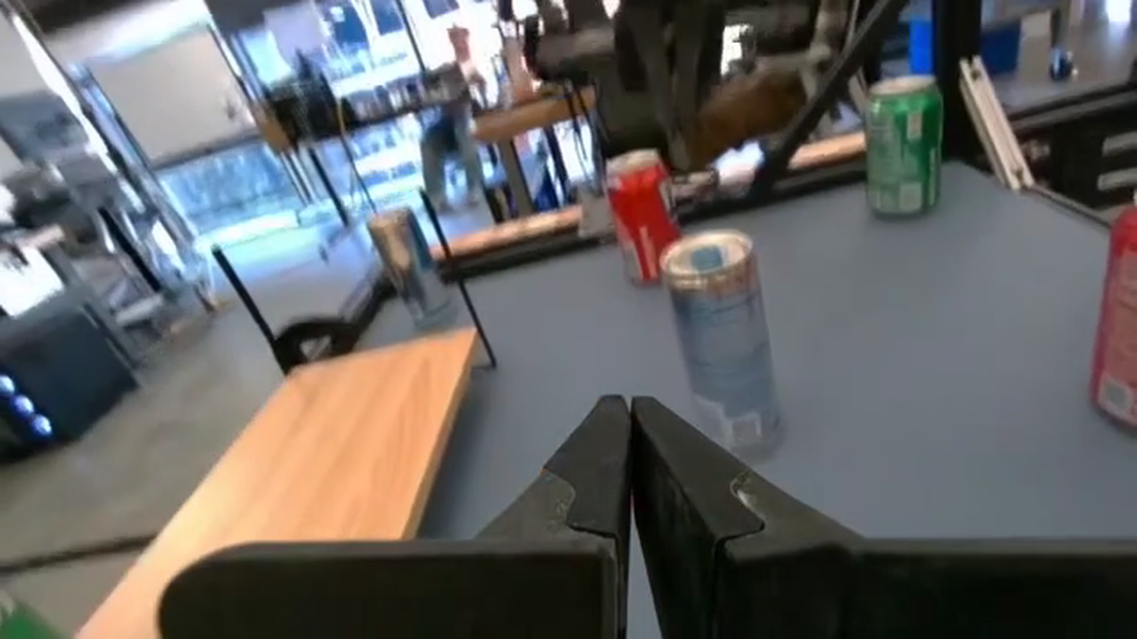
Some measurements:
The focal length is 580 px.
If this photo were rotated a full 360 degrees, would the green can at <906, 100> end up to the left or right of the slim blue-and-silver can at <707, 263>?
right

Which direction, left or right as seen by the camera, moves the green can at <906, 100> horizontally farther from the slim blue-and-silver can at <707, 263>?
right

